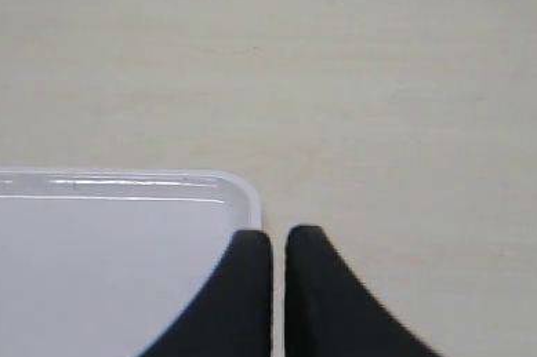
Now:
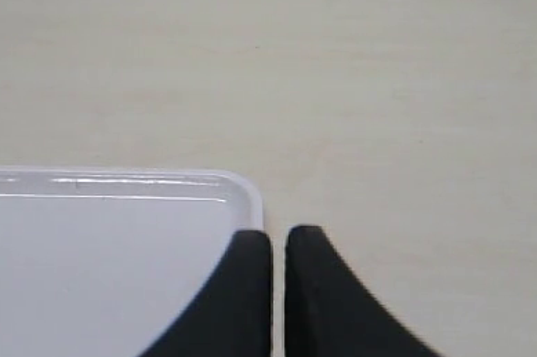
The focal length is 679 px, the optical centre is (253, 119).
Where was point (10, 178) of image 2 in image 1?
[7, 179]
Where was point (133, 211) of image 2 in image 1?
[131, 212]
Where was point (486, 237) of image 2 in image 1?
[485, 238]
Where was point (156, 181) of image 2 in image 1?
[154, 182]
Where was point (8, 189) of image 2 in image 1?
[6, 190]
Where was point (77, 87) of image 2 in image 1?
[75, 88]
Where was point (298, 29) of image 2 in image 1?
[297, 29]
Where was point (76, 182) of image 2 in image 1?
[74, 183]
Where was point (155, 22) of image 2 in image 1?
[153, 23]
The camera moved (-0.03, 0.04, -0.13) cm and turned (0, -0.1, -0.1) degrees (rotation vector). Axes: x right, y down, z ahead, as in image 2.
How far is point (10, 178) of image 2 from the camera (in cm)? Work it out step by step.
Same point in image 1: (7, 179)
Lens distortion: small
Corrected for the turn = (7, 179) rotated by (0, 0.1, 0.1) degrees = (8, 179)
Disparity in x = 8 - 10 = -2 px, too small to triangulate
Estimated depth ~ 41.8 cm
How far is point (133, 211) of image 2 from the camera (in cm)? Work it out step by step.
Same point in image 1: (131, 212)
Lens distortion: small
Corrected for the turn = (131, 212) rotated by (0, 0.1, 0.1) degrees = (132, 212)
Disparity in x = 132 - 133 = -1 px, too small to triangulate
Estimated depth ~ 40.8 cm
